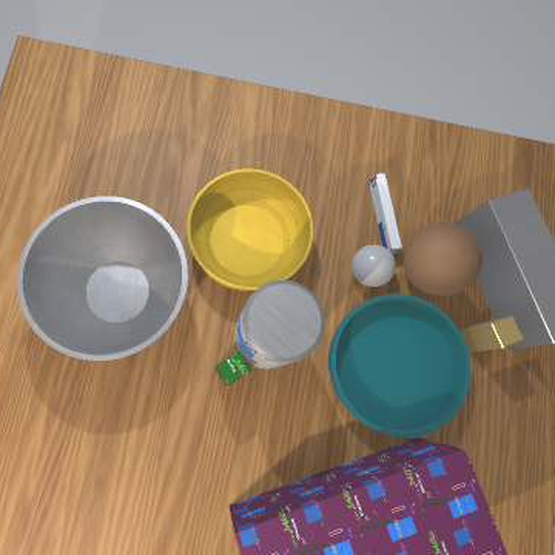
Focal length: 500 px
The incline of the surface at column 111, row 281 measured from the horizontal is 0°.
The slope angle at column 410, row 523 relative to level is 0°.
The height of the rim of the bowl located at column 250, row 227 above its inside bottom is 40 mm.
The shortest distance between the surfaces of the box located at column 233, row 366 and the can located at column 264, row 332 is 4 mm.
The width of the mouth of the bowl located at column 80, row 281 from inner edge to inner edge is 139 mm.
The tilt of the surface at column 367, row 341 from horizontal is 0°.
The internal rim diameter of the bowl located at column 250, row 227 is 118 mm.
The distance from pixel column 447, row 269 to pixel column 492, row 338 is 78 mm.
